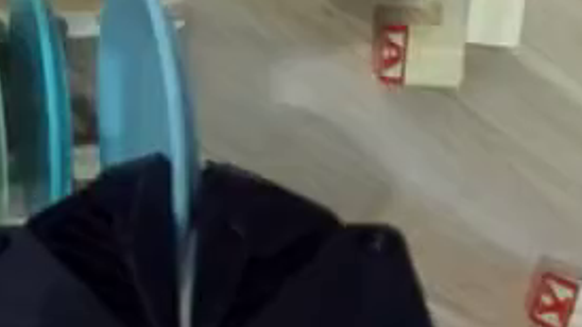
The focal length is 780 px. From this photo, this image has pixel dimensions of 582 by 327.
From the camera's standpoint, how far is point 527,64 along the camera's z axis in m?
0.44

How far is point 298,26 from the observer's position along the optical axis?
39.9 cm

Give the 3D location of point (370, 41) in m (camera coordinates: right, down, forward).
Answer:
(0.040, -0.064, 0.413)

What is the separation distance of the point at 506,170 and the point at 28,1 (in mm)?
285

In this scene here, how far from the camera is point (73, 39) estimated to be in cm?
35.1

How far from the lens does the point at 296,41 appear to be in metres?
0.40

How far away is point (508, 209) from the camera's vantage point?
0.46 meters

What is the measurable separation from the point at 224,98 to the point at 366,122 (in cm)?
7.8

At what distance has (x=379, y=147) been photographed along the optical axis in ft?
1.39

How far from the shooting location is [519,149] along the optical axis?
1.479 feet

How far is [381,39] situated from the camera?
1.351 ft

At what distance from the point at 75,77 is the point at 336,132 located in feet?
0.46

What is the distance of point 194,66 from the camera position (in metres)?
0.39

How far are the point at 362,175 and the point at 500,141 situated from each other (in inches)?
3.21

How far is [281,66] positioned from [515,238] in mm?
168

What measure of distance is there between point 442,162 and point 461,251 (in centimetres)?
5.2

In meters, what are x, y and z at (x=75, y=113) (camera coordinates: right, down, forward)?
(-0.103, -0.024, 0.361)

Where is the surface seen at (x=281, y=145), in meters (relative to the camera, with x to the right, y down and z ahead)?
(-0.006, -0.010, 0.407)
